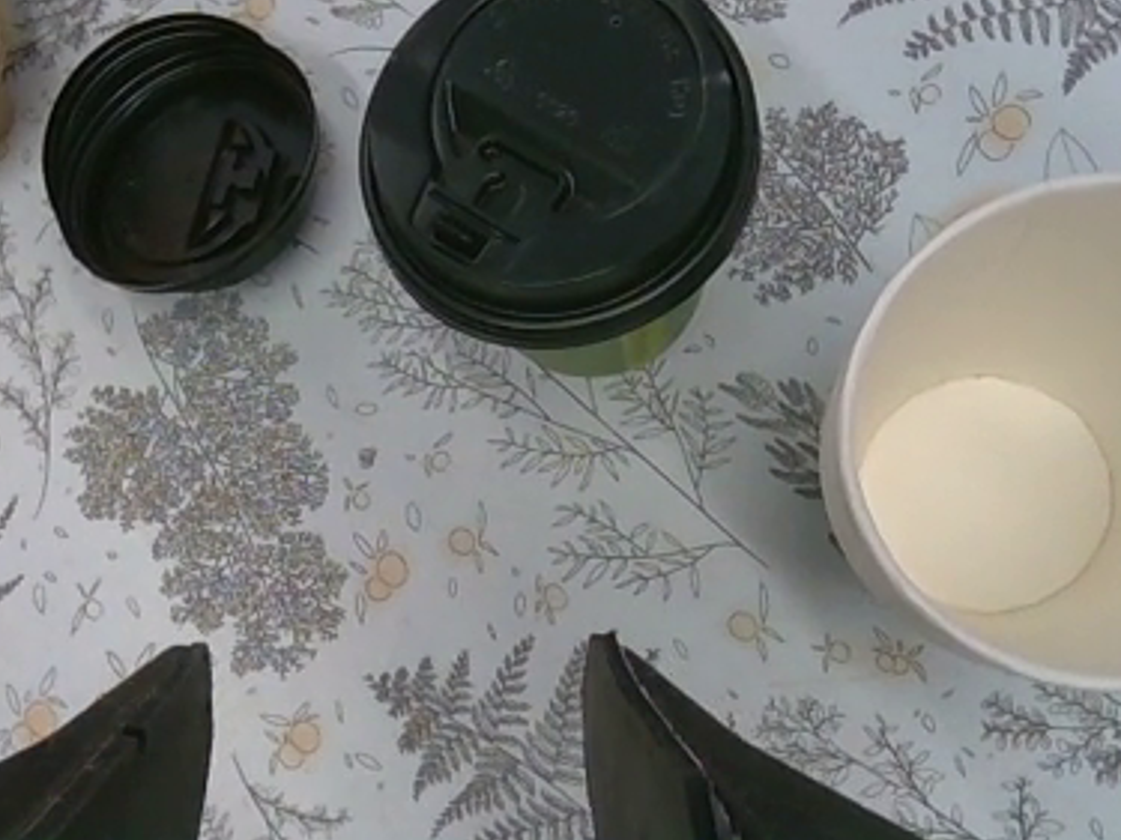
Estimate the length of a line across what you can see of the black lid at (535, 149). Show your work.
Real size ~ 8.5 cm
Edge pixels: (363, 149), (757, 149)
Size in the image = 757 - 363 = 394 px
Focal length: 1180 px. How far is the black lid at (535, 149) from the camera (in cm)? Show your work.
Distance from the camera = focal length * real size / size in the image = 1180 * 8.5 / 394 = 25.5 cm
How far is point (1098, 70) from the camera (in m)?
0.337
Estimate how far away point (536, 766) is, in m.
0.356
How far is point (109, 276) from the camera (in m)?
0.366
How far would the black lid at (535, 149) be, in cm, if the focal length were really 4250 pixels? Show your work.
Distance from the camera = focal length * real size / size in the image = 4250 * 8.5 / 394 = 91.7 cm
